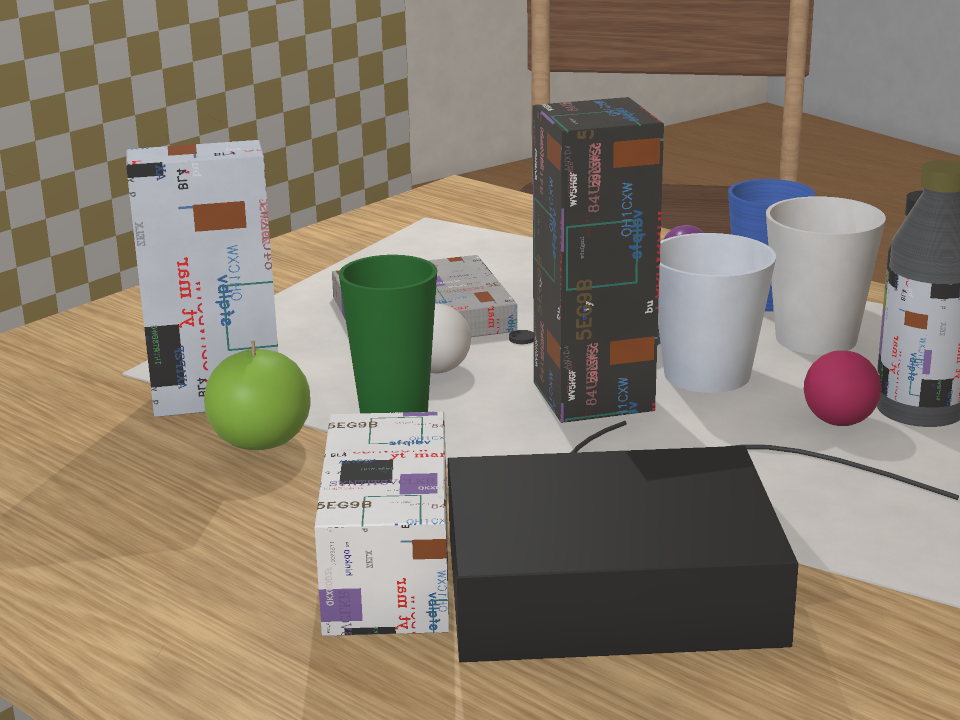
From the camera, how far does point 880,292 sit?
1339 mm

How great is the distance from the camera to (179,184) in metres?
1.076

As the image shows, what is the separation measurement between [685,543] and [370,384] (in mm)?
309

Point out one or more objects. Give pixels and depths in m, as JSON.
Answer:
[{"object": "box", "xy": [200, 263], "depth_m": 1.101}]

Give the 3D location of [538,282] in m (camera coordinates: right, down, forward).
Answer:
(0.042, -0.055, 1.136)

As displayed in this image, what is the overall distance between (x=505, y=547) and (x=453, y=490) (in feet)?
0.233

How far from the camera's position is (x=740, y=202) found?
4.160ft

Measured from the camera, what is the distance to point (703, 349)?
1144 mm

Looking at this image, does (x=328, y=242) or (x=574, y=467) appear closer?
(x=574, y=467)

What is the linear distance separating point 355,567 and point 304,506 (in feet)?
0.526

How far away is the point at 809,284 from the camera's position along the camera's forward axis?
119.3 cm

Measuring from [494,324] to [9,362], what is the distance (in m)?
0.377

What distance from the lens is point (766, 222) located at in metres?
1.262

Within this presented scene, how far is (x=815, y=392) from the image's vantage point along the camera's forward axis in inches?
42.90

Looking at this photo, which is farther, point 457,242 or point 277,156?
point 277,156

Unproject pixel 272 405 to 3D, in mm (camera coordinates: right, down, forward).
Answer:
(-137, 30, 1058)

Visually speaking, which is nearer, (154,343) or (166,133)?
(154,343)

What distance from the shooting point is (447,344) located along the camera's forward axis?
3.846 ft
